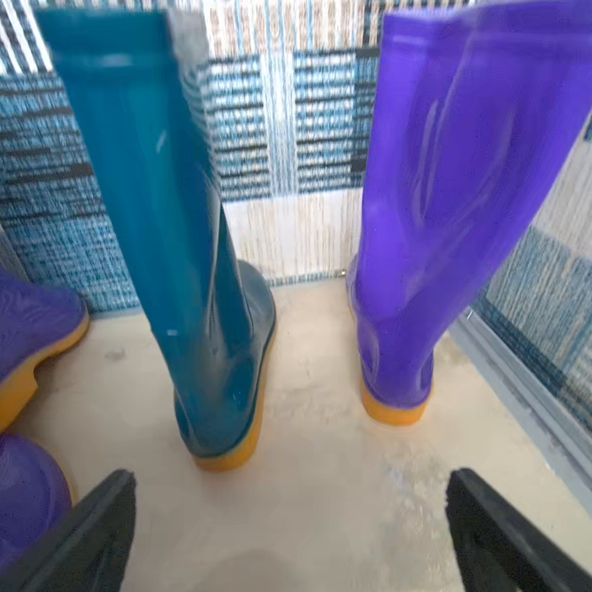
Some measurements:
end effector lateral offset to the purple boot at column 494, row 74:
0.098 metres to the right
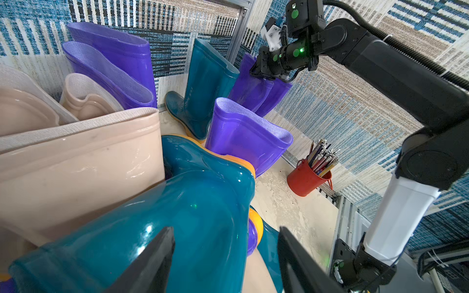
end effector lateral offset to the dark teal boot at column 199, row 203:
0.033 metres to the left
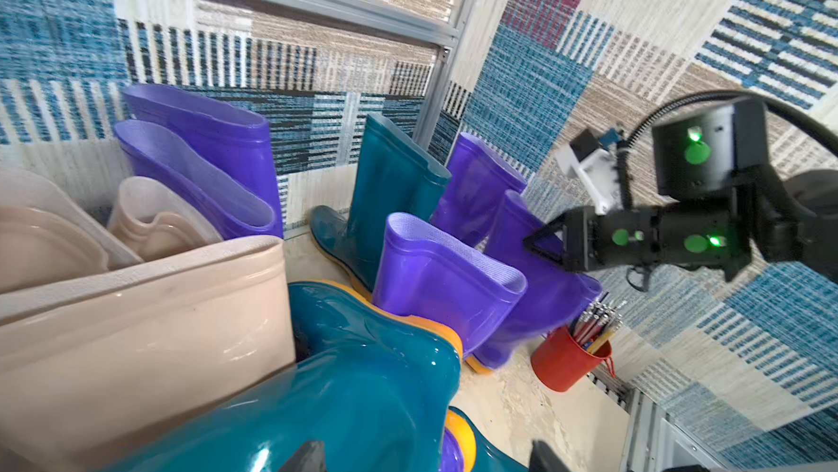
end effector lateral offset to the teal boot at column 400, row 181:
0.041 metres to the left
